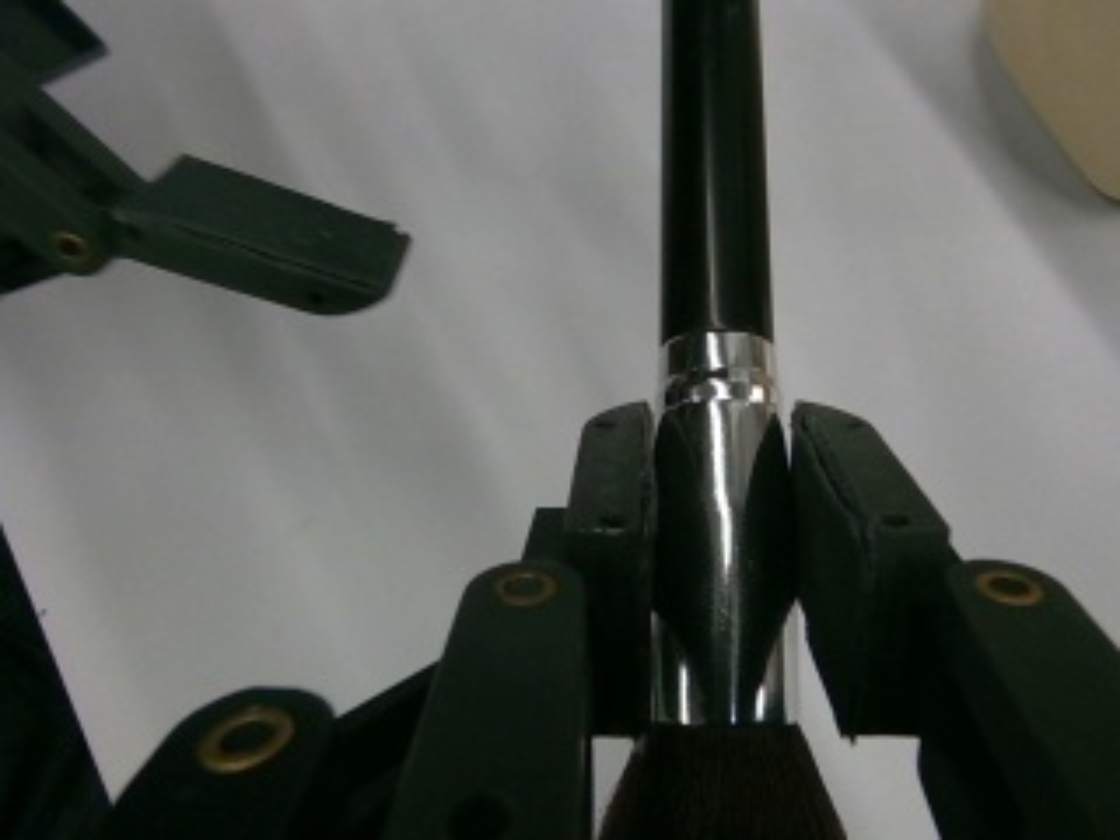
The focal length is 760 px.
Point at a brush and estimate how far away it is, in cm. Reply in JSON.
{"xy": [722, 778], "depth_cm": 7.1}
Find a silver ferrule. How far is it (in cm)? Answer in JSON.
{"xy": [722, 551], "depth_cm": 8.0}
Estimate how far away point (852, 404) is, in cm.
19.9
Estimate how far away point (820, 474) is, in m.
0.08
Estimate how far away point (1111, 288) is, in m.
0.20
